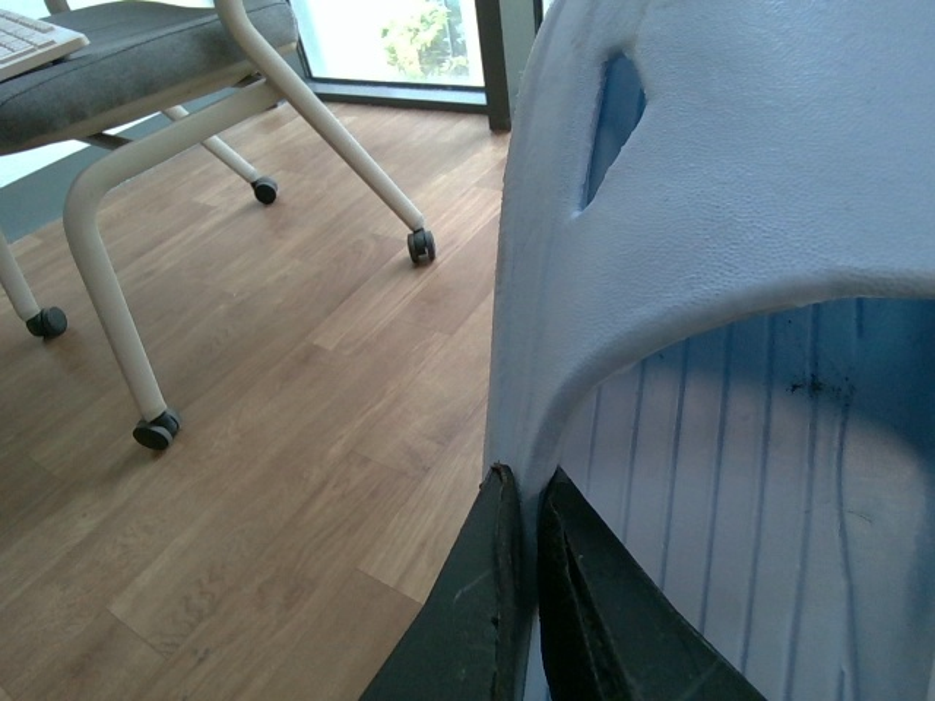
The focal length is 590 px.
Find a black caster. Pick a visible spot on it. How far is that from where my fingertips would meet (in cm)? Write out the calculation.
Where the fingertips would meet: pixel (517, 481), depth ≈ 10.2 cm
Black caster: pixel (154, 434), depth ≈ 79.4 cm
Ahead = object depth - fingertip depth = 79.4 - 10.2 = 69.2 cm
Right of the fingertips ≈ -43.7 cm
Down from the fingertips ≈ 8.3 cm
Straight-line distance = √(ahead² + right² + down²) = √(69.2² + (-43.7)² + 8.3²) = 82.3 cm
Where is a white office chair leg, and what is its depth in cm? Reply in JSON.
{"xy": [44, 322], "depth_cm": 106.0}
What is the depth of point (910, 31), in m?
0.07
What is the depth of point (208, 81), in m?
0.67
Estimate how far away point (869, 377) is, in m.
0.15
